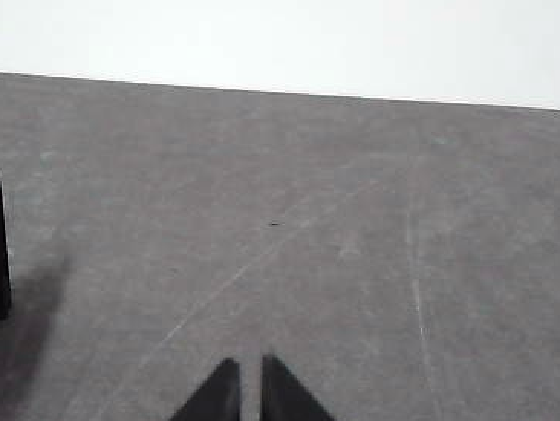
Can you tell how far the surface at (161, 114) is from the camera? approx. 639 millimeters
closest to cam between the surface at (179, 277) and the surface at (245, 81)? the surface at (179, 277)
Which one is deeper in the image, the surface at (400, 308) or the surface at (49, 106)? the surface at (49, 106)
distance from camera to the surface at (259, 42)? approx. 712 millimeters
